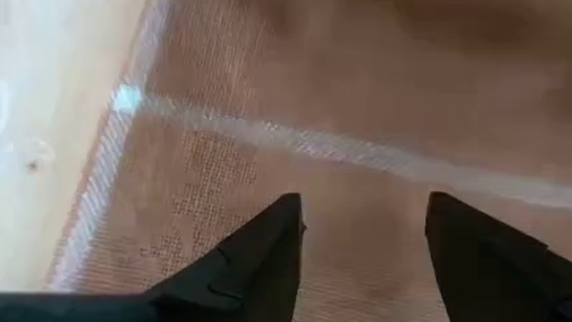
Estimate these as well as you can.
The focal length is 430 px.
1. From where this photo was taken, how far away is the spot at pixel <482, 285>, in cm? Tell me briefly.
Seen from the camera, the spot at pixel <482, 285> lies at a depth of 7.3 cm.
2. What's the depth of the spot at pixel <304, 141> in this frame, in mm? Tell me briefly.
The camera is separated from the spot at pixel <304, 141> by 130 mm.
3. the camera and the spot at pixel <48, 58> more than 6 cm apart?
Yes.
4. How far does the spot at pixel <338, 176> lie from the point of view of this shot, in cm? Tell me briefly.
The spot at pixel <338, 176> has a depth from the camera of 12.8 cm.
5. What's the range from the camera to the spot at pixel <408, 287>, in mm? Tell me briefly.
The spot at pixel <408, 287> lies at roughly 118 mm from the camera.
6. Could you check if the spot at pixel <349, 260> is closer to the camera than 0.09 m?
No.
